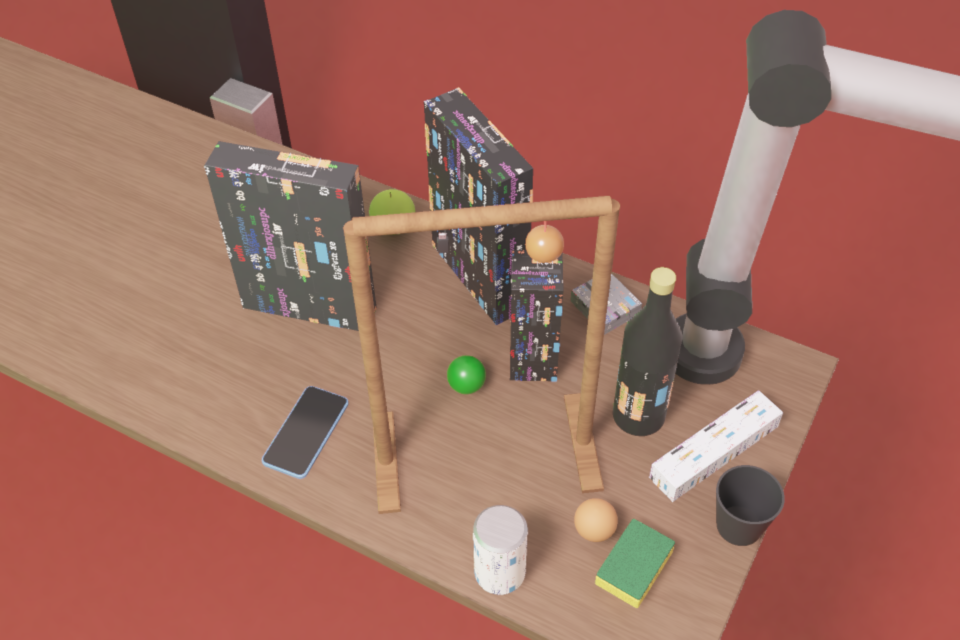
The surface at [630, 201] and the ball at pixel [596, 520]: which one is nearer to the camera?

The ball at pixel [596, 520] is in front.

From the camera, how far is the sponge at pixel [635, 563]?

145 cm or so.

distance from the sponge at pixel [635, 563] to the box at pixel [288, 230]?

Around 65 cm, point to point.

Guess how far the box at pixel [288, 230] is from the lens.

It's roughly 158 cm from the lens.

